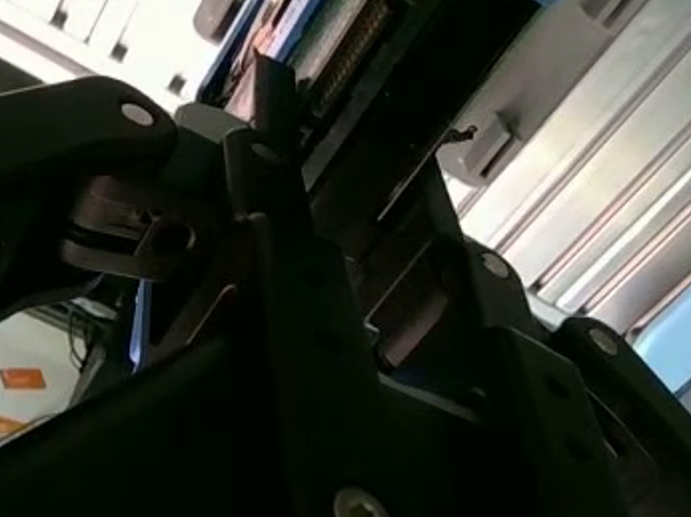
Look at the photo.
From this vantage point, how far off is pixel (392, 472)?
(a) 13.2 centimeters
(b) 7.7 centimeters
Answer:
(b) 7.7 centimeters
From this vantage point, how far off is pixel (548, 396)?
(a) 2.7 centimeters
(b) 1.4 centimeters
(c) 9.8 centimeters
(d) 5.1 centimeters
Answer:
(c) 9.8 centimeters
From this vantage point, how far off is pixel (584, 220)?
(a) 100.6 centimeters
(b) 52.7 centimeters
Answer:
(b) 52.7 centimeters
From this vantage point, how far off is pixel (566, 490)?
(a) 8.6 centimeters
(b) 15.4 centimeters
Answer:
(a) 8.6 centimeters
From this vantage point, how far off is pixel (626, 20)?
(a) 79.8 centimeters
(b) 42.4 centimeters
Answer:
(b) 42.4 centimeters
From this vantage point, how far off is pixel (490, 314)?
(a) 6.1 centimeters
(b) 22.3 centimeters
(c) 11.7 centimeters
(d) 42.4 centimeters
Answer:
(c) 11.7 centimeters
